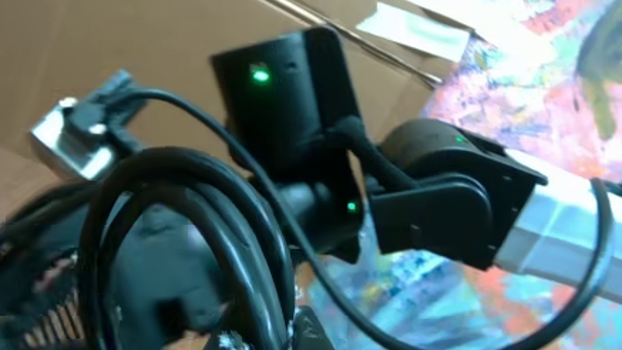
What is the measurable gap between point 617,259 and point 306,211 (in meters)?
0.17

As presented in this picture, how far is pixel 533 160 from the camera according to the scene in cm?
27.1

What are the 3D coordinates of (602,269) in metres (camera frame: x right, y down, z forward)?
(0.147, 0.048, 0.244)

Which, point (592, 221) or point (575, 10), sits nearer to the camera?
point (592, 221)

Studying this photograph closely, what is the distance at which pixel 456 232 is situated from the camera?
0.781 feet

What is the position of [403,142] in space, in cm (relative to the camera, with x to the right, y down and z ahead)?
(5.1, -1.8, 26.1)

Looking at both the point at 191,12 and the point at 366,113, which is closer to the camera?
the point at 191,12

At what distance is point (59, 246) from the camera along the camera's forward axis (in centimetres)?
15.4

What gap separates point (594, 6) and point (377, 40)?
36.4 cm

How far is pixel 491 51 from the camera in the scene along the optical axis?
79.4cm

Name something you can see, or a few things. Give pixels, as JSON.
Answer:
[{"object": "cables", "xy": [256, 255]}]

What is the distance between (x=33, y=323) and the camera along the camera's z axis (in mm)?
146

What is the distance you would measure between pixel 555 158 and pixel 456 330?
41.0 cm

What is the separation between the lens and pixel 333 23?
2.432 ft

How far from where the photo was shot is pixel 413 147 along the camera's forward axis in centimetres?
24.8

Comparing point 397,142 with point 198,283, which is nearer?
point 198,283

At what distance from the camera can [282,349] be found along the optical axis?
0.08 meters

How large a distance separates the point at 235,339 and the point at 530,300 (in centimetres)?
105.9
